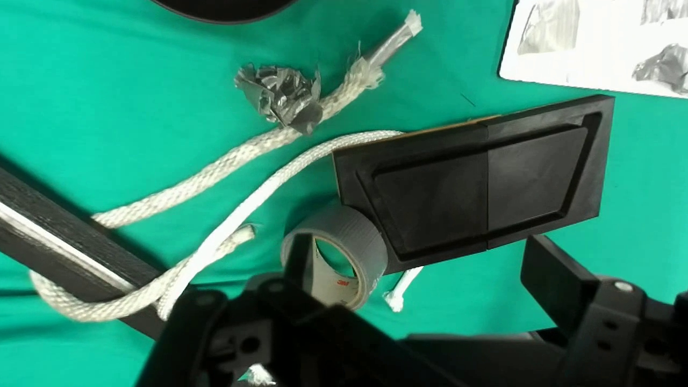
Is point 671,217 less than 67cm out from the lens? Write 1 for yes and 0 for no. 1
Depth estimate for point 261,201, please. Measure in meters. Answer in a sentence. The distance between the lens and point 261,201 is 0.387m.
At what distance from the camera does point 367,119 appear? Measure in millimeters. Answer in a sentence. Point 367,119 appears at a camera distance of 389mm.
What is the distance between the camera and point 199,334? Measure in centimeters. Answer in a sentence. In this image, the depth of point 199,334 is roughly 9.3cm.
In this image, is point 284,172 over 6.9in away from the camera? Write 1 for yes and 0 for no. 1
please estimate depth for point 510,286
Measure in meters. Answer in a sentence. From where the picture was taken, point 510,286 is about 0.511m away.
